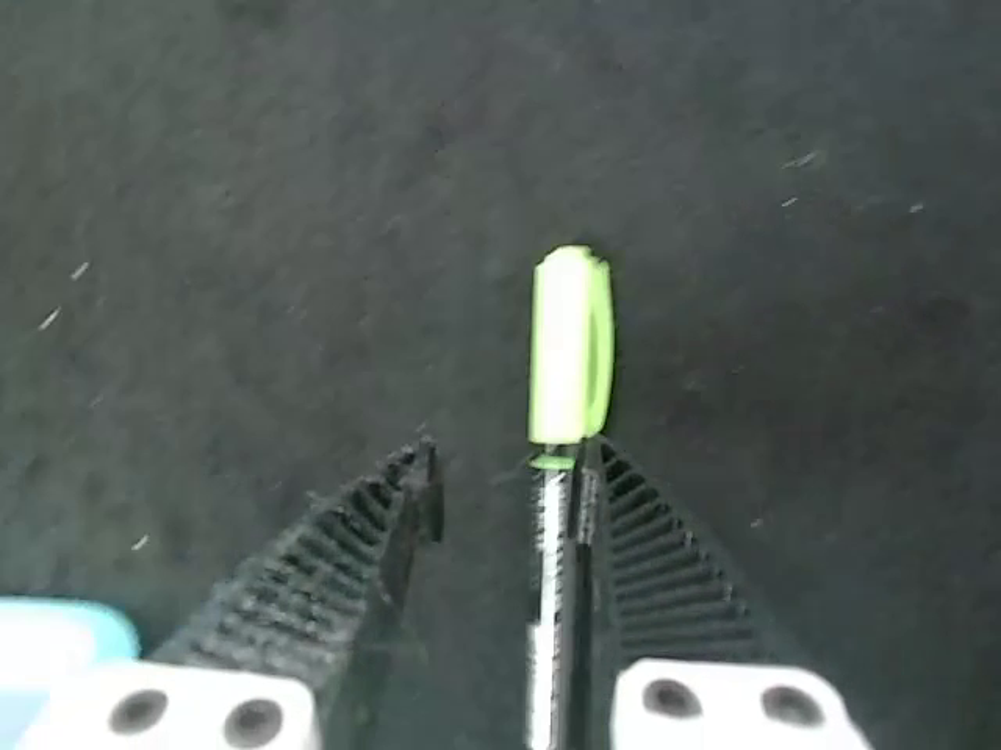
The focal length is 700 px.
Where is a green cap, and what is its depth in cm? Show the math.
Location: (570, 342)
Edges: (530, 344), (613, 347)
Span in pixels = √((613 - 530)² + (347 - 344)²) = 83 px
True span ≈ 1.9 cm
Distance from the camera = focal length × true span / span in pixels = 700 × 1.9 / 83 = 16.0 cm
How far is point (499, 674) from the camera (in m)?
0.16
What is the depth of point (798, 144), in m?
0.15
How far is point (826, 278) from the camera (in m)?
0.15
